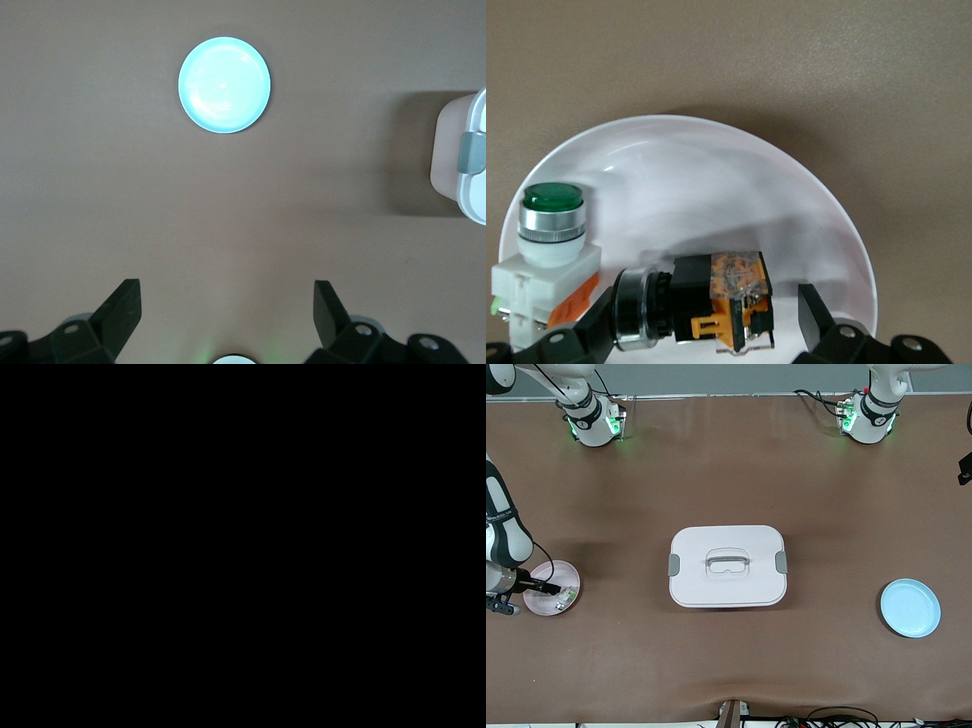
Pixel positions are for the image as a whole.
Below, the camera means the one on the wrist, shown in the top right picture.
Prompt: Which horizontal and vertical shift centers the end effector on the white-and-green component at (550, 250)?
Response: Move 7.0 centimetres to the left and 3.3 centimetres up.

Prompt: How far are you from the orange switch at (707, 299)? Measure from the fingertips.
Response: Something like 4.4 centimetres.

